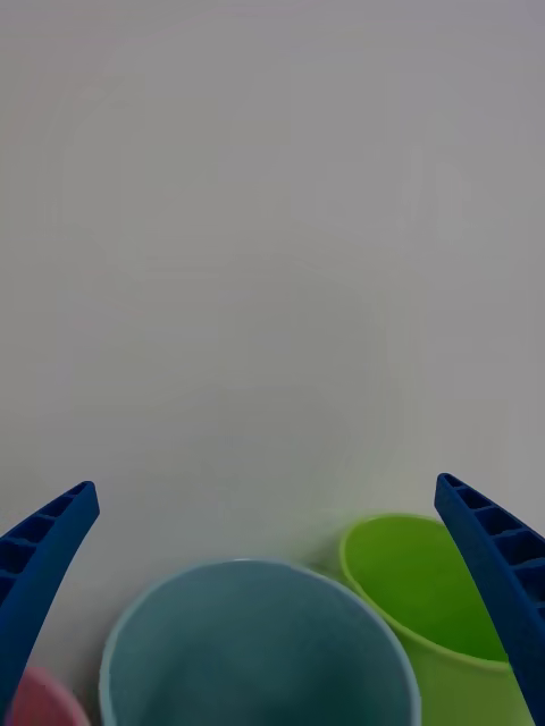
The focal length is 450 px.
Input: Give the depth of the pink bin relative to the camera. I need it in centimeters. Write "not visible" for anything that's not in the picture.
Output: About 20.7 centimeters.
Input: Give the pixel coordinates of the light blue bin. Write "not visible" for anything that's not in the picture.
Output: x=250, y=647
